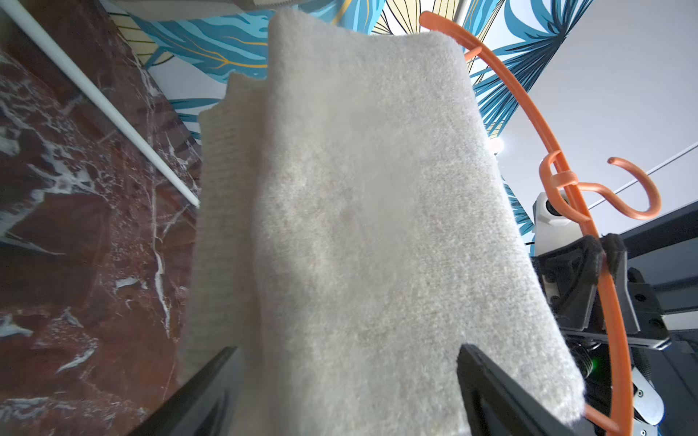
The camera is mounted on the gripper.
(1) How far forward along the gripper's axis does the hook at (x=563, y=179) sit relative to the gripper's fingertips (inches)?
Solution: 5.1 inches
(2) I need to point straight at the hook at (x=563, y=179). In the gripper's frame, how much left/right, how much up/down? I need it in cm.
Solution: 17.7 centimeters right, 2.3 centimeters up
